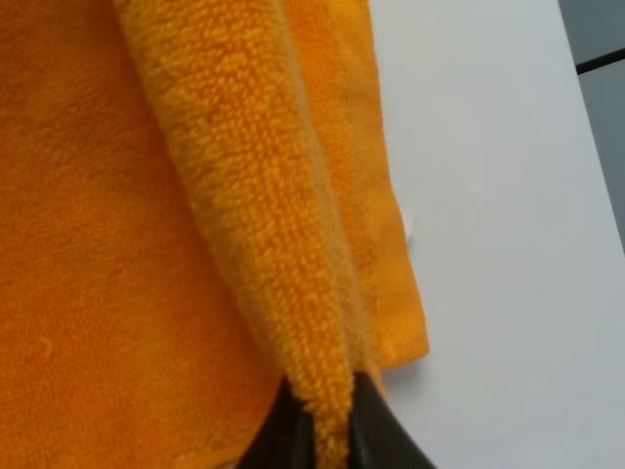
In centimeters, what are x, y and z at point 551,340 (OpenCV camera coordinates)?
(9.8, 4.3, 24.9)

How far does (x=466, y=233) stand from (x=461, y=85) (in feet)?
0.186

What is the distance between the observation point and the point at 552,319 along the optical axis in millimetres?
250

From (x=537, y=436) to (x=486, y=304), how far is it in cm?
6.1

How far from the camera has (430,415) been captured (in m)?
0.224

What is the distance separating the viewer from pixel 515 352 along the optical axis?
242mm

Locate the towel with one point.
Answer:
(146, 195)

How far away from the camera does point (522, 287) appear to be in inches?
9.58

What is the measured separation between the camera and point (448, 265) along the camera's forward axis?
0.750 ft

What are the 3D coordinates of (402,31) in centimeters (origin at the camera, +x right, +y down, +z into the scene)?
(3.2, -7.4, 21.6)

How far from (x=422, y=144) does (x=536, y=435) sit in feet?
0.423

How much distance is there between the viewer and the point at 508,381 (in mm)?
240

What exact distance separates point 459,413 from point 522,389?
0.032m

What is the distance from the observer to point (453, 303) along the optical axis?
22.9 cm

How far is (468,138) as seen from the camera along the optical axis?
0.761 feet
